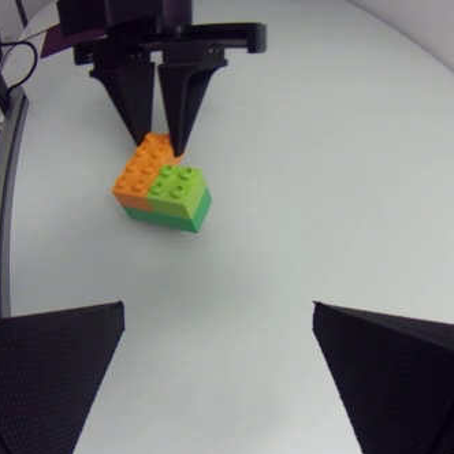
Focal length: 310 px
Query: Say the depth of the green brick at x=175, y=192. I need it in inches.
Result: approx. 8.2 in
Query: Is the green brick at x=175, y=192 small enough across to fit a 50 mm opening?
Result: yes
